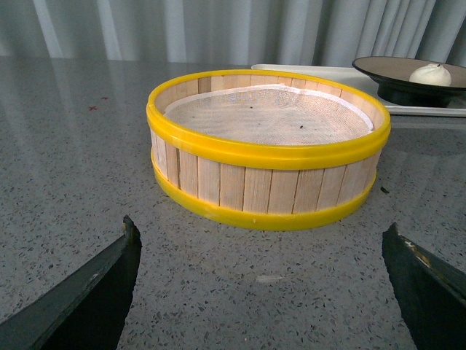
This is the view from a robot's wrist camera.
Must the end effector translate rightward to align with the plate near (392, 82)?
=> yes
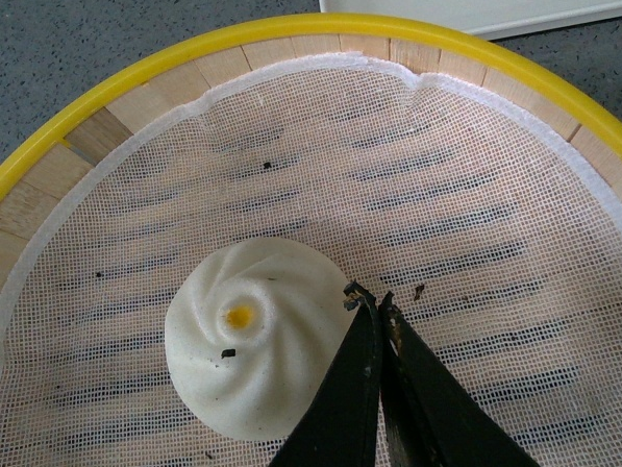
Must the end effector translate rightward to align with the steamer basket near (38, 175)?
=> no
